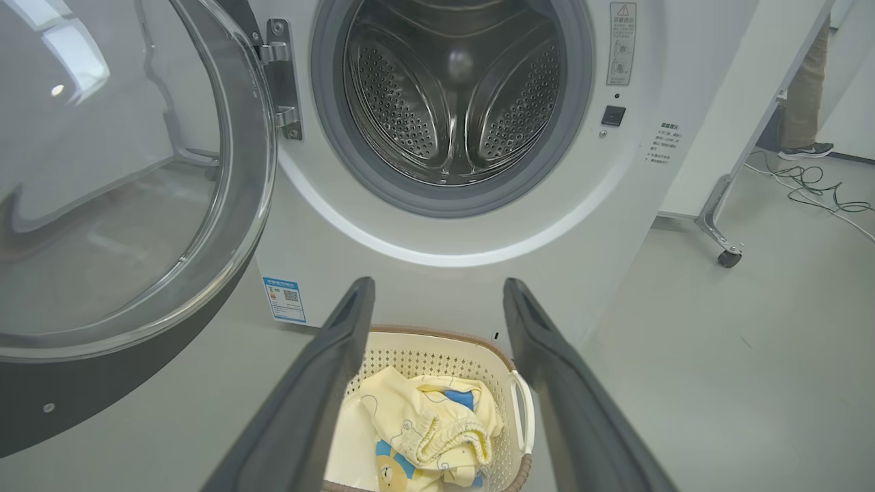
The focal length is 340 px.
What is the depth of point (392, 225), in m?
0.505
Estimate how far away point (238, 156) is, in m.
0.325
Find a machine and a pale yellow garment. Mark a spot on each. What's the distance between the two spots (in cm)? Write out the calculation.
Machine: pixel (454, 182), depth ≈ 47.9 cm
Pale yellow garment: pixel (441, 434), depth ≈ 41.4 cm
Gap in the image plane ≈ 32.3 cm
Depth gap = 47.9 - 41.4 = 6.5 cm
Distance = √(gap in the image plane² + depth gap²) = √(32.3² + 6.5²) = 32.9 cm
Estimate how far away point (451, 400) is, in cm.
45.2
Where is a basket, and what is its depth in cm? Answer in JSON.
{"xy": [424, 350], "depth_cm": 52.8}
